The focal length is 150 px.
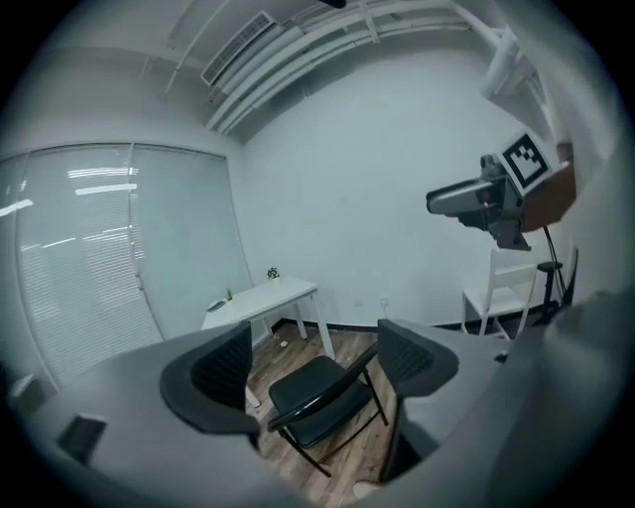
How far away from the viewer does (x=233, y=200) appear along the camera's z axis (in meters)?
1.669

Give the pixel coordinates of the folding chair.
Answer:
[318, 392]

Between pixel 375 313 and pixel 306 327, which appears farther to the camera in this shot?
pixel 306 327

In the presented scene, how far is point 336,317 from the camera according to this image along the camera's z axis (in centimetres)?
159.7

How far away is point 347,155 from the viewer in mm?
1223

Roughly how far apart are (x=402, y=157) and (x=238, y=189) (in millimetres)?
1880

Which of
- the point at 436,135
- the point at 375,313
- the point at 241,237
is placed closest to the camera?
the point at 436,135

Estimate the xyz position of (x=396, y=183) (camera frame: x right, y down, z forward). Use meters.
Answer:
(0.655, -0.570, 1.087)

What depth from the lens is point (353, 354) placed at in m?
1.214

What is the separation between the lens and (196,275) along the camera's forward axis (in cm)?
121.4

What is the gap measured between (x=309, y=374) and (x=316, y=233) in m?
1.206

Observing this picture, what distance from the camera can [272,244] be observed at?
184.6cm

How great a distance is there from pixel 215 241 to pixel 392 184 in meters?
1.808

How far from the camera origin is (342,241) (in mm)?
1405

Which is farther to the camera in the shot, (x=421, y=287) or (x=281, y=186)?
(x=281, y=186)

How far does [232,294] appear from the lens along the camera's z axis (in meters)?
1.512

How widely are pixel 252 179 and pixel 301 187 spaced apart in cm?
83.7

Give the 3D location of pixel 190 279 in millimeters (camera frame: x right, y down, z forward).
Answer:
(-1194, 259, 1150)
